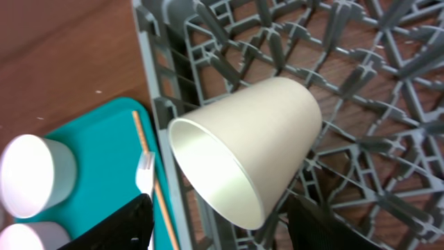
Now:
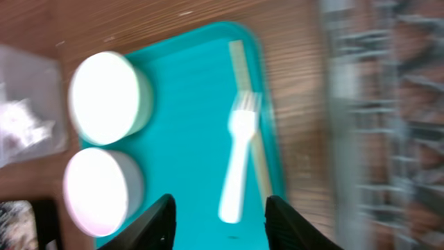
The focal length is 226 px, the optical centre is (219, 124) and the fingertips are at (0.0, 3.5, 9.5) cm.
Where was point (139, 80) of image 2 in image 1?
[55, 156]
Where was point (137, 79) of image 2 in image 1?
[52, 156]
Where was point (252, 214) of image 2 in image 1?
out of view
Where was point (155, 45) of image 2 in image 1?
[75, 121]
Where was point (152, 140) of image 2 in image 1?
[78, 206]
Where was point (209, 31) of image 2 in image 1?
[113, 106]
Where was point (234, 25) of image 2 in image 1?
[129, 99]
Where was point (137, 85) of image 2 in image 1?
[52, 161]
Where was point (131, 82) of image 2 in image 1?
[47, 159]
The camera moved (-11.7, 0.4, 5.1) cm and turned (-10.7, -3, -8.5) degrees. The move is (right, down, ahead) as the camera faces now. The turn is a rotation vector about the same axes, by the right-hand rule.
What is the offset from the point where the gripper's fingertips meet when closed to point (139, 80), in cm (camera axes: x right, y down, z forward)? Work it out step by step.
Match in image 1: (55, 156)
Lens distortion: small
Without the rotation = (55, 156) rotated by (10.7, 3, 8.5) degrees = (73, 90)
Disparity in x = 73 − 139 = -66 px
Pixels from centre = 73 − 219 = -146 px
Depth = (focal length × move right − pixels from centre × move ahead) ÷ disparity = (226 × (-11.7) − (-146) × 5.1) ÷ (-66) = (-2644.2 − (-744.6)) ÷ (-66) = -1899.6 ÷ (-66) = 28.8 cm
Right of the camera ≈ -10.3 cm
Down from the camera ≈ -5.5 cm
From the fingertips = (right, down, depth) − fingertips = (-10.3, -5.5, 28.8) − (0.0, 3.5, 9.5) = (-10.3, -9.0, 19.3) cm
Between the fingers? no
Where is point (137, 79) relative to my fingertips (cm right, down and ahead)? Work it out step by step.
Match in image 1: (52, 156)
Lens distortion: small
Without the rotation = (52, 156) rotated by (10.7, 3, 8.5) degrees = (70, 90)
Disparity in x = 70 − 137 = -67 px
Pixels from centre = 70 − 219 = -149 px
Depth = (focal length × move right − pixels from centre × move ahead) ÷ disparity = (226 × (-11.7) − (-149) × 5.1) ÷ (-67) = (-2644.2 − (-759.9)) ÷ (-67) = -1884.3 ÷ (-67) = 28.1 cm
Right of the camera ≈ -10.4 cm
Down from the camera ≈ -5.6 cm
From the fingertips = (right, down, depth) − fingertips = (-10.4, -5.6, 28.1) − (0.0, 3.5, 9.5) = (-10.4, -9.1, 18.6) cm
Between the fingers? no
